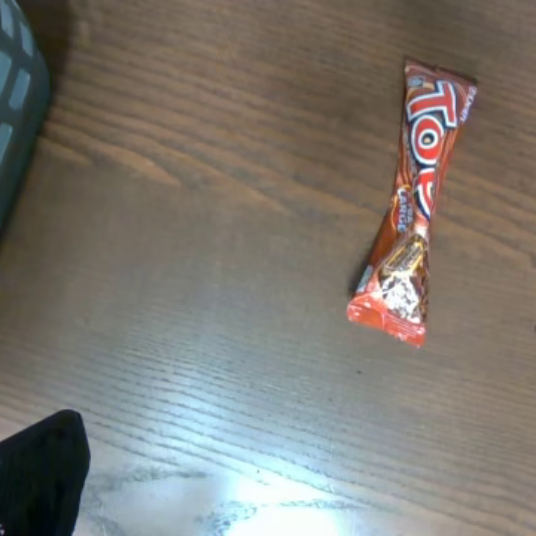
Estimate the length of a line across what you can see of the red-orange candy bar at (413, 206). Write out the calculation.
Real size ≈ 17.5 cm
Opposite edges: (384, 330), (446, 70)
Size in pixels = √((446 - 384)² + (330 - 70)²) = 267 px
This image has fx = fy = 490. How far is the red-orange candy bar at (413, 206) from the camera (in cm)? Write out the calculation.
Distance from the camera = focal length · real size / size in pixels = 490 · 17.5 / 267 = 32.1 cm
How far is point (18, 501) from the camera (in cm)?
7.9
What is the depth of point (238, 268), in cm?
32.3
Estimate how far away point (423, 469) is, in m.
0.329
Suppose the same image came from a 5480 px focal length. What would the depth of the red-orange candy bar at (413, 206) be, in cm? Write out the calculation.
Distance from the camera = focal length · real size / size in pixels = 5480 · 17.5 / 267 = 359.2 cm
